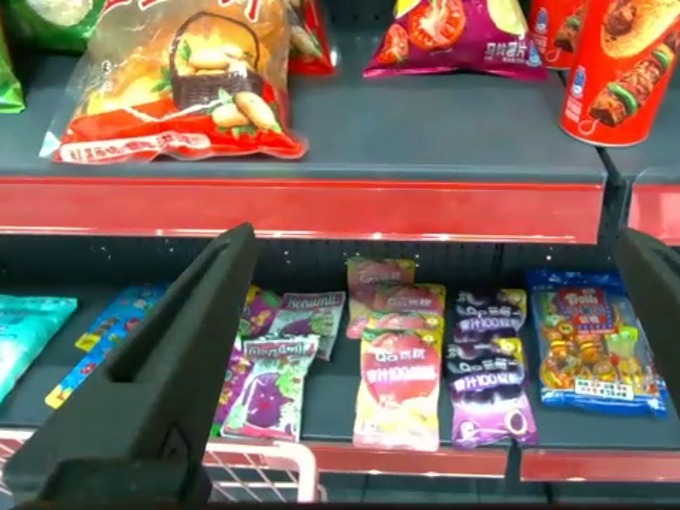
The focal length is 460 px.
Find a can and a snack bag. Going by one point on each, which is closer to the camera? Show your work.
Can: at (636, 29), depth ≈ 28.2 cm
Snack bag: at (448, 36), depth ≈ 39.8 cm
Depths: 28.2 < 39.8
Closer to the camera: can
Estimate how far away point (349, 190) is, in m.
0.306
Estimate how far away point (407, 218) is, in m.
0.310
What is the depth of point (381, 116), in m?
0.370
